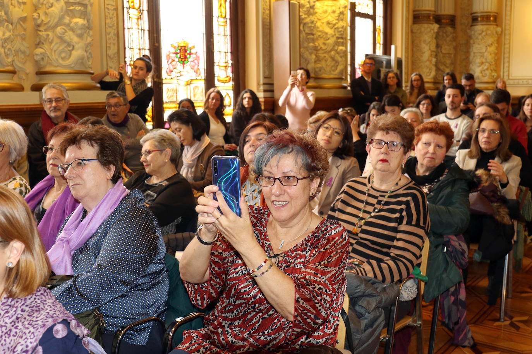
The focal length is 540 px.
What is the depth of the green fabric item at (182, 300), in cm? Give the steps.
Opposite edges: (172, 255), (172, 348)
True size: about 38.8 cm
Apparent size = 348 - 255 = 93 px
Distance = focal length * true size / apparent size = 540 * 38.8 / 93 = 225.3 cm
